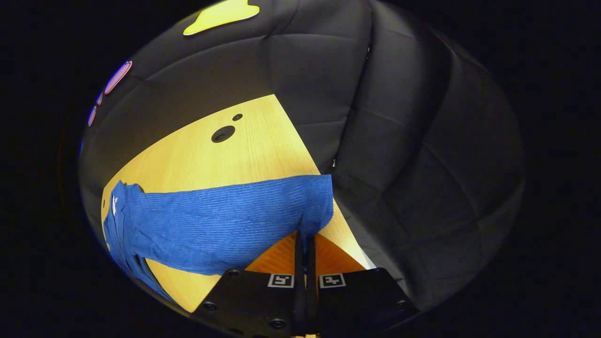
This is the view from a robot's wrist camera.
For this image, determine the depth of the spot at pixel (359, 79).

36.7 cm

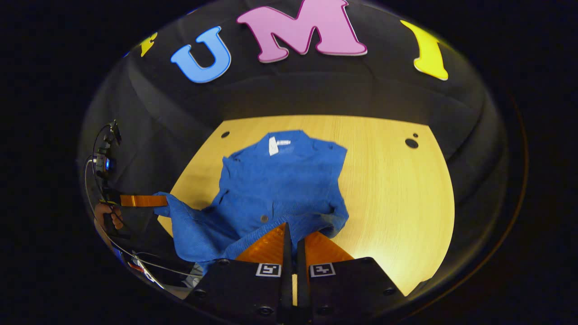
For this image, determine the depth of the spot at pixel (221, 99).

61.1 cm

